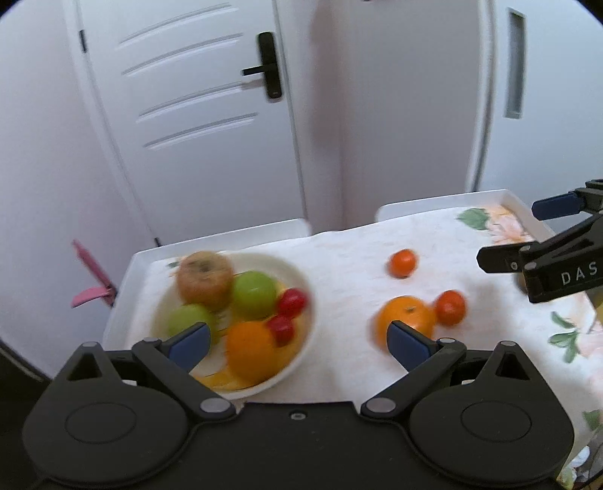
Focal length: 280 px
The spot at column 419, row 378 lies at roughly 7 cm from the camera.
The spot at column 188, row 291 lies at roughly 29 cm from the camera.
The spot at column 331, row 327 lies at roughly 30 cm from the camera.
